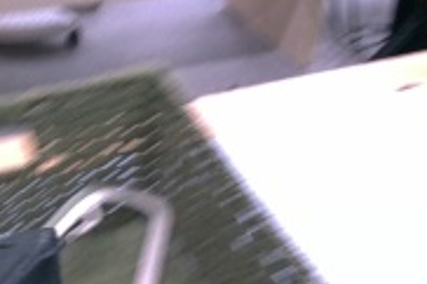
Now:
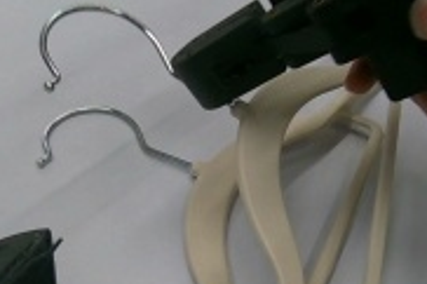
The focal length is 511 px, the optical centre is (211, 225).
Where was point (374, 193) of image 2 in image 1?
out of view
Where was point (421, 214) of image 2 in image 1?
out of view
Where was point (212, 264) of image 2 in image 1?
out of view
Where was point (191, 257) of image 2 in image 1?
out of view
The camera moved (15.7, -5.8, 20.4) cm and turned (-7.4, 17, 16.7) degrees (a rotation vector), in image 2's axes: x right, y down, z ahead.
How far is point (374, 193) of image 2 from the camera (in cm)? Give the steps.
Same point in image 1: out of view, so can't triangulate
Depth by eye ~ 24.7 cm
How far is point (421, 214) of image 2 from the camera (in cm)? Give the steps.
Same point in image 1: out of view, so can't triangulate
Depth by eye ~ 24.0 cm
